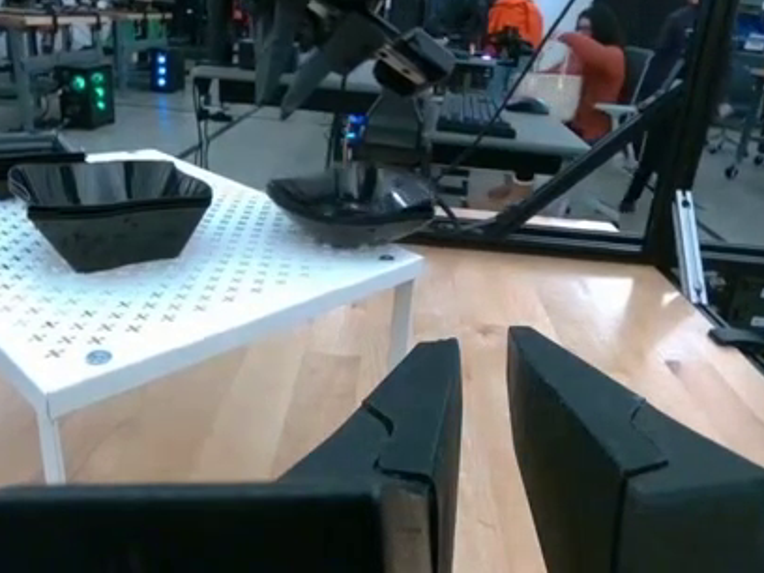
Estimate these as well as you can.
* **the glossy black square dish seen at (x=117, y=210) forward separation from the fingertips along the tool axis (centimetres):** 18.3
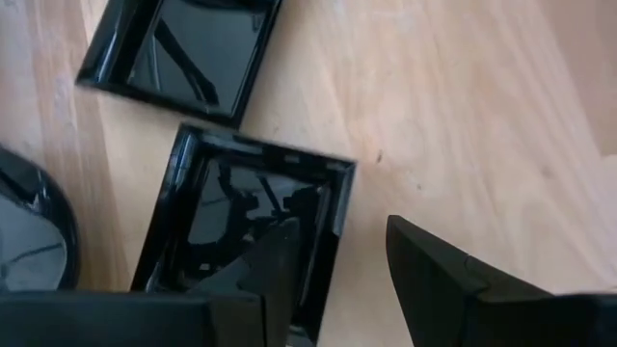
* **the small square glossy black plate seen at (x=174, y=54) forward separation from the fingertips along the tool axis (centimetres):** 3.0
